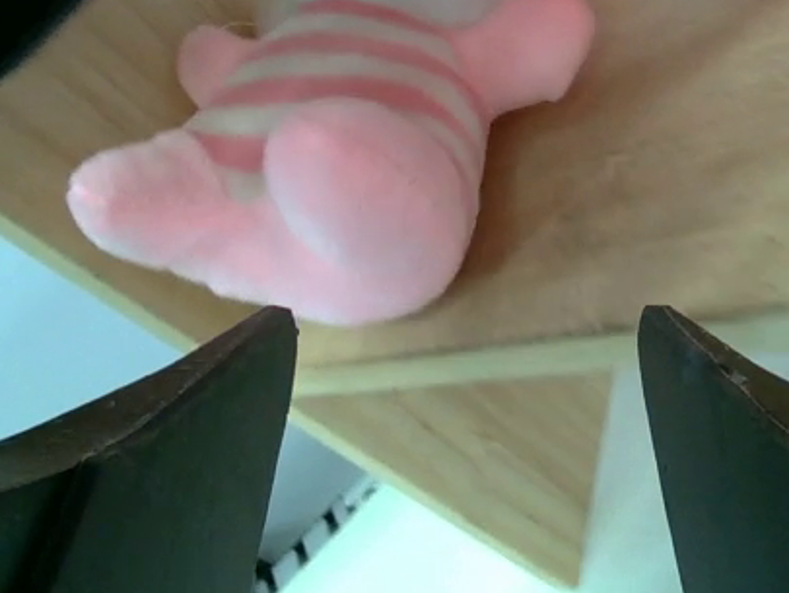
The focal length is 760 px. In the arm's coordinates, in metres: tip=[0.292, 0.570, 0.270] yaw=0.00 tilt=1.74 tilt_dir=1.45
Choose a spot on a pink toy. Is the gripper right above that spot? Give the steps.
Pink toy: at (331, 166)
Where the gripper would land: (466, 321)
Error right in the picture ≈ -0.014 m
Error up in the picture ≈ 0.029 m
Picture right, in the arm's axes = (cos(yaw), sin(yaw)) = (cos(0.00), sin(0.00)) = (1.000, 0.000)
Picture up, in the arm's axes = (-sin(yaw), cos(yaw)) = (0.000, 1.000)
Move = error right × picture right + error up × picture up = -0.014 × (1.000, 0.000) + 0.029 × (0.000, 1.000) = (-0.014, 0.029) m
Target = tip + move = (0.292, 0.570) + (-0.014, 0.029) = (0.278, 0.599) m
Distance to move = √((-0.014)² + 0.029²) = 0.032 m
Lined up (within 0.02 m)? 0.032 ≥ 0.02, so no
